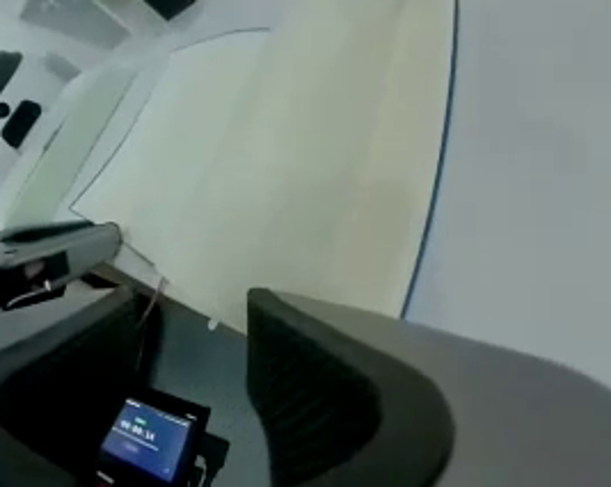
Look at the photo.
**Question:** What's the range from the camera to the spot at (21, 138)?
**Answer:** approx. 794 mm

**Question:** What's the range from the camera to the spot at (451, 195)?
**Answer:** approx. 145 mm

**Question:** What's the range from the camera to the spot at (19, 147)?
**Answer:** approx. 798 mm

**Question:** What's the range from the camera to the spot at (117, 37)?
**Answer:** approx. 632 mm

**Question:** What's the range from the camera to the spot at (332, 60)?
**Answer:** approx. 208 mm

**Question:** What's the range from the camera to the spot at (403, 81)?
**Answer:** approx. 174 mm

